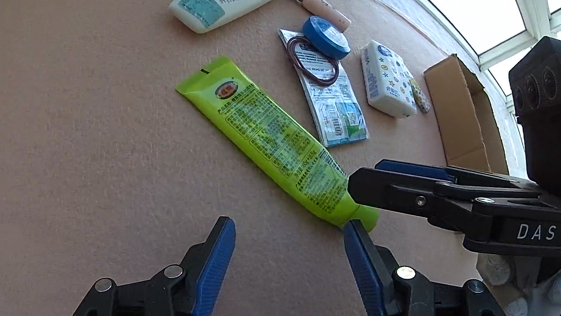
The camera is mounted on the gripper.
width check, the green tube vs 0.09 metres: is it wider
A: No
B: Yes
A
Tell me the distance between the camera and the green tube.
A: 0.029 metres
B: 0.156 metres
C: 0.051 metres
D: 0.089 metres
B
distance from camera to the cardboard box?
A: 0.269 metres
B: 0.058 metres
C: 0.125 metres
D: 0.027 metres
A
